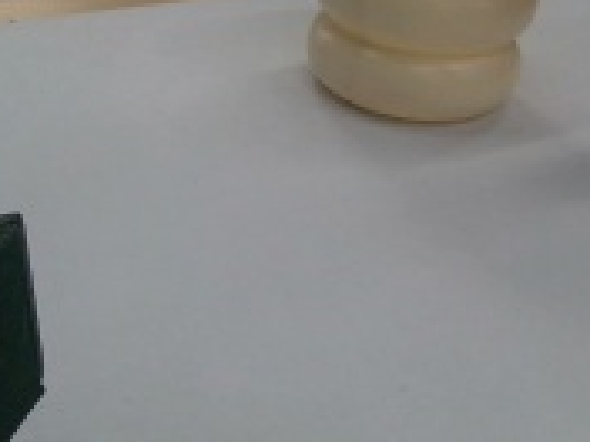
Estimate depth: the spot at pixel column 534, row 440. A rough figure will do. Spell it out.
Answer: Nineteen centimetres
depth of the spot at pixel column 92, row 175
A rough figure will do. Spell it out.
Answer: Twenty-eight centimetres
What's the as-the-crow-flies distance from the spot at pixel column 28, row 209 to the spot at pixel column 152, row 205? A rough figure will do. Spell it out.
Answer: Four centimetres
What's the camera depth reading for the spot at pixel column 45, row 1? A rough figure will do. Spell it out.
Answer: Forty-nine centimetres
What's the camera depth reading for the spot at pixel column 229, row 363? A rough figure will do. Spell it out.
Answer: Twenty-one centimetres
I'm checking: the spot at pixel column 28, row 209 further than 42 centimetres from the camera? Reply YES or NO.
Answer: NO
